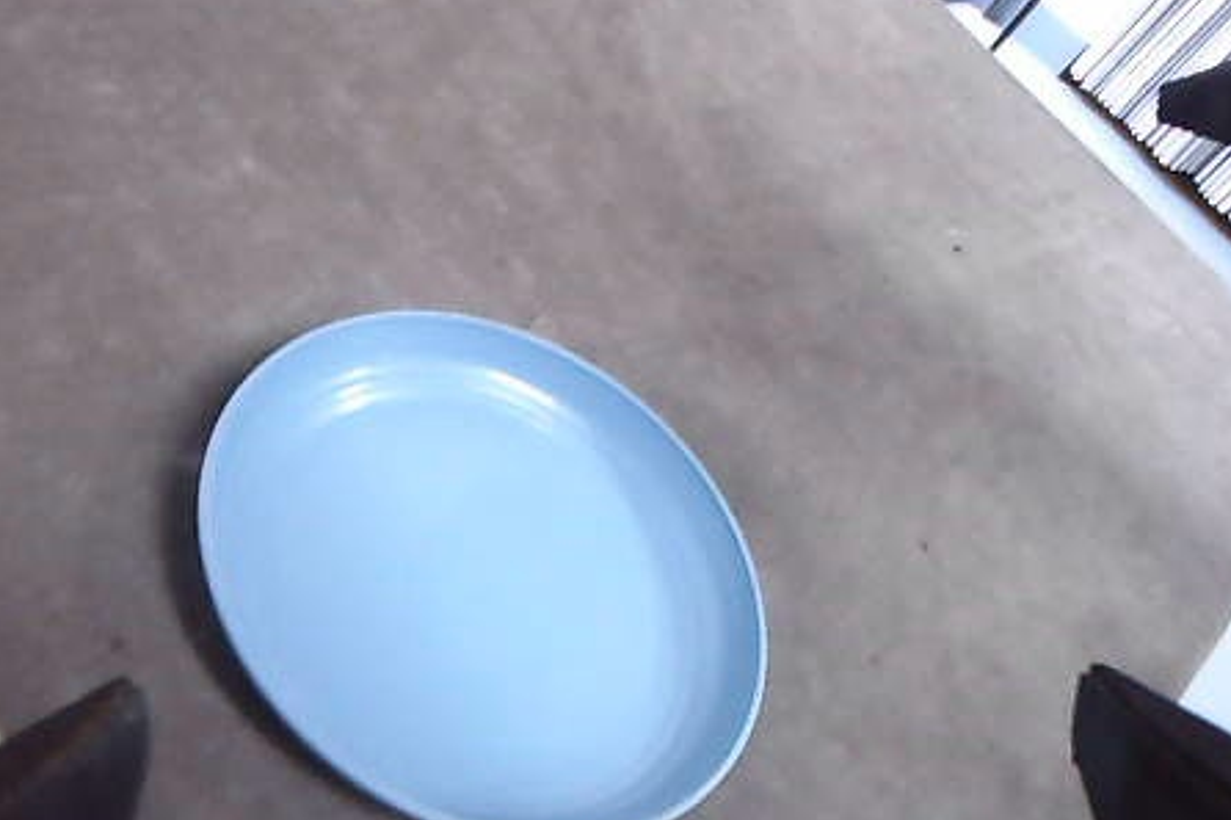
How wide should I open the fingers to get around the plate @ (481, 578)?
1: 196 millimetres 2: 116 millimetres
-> 1
